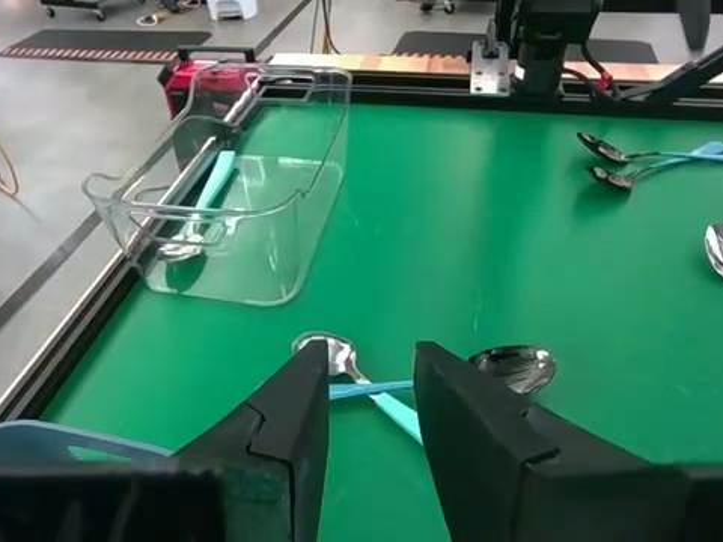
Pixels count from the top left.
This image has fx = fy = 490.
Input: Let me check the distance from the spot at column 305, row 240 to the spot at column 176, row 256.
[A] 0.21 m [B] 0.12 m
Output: B
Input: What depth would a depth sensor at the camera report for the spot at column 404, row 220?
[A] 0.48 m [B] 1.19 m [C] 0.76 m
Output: A
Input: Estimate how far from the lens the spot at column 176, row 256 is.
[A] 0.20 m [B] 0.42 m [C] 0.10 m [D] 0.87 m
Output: B
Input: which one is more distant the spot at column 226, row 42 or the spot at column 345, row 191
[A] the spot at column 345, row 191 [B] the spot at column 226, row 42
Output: B
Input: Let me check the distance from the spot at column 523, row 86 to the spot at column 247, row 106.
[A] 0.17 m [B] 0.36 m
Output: B
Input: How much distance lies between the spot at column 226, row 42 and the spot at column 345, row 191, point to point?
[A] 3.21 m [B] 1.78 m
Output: A
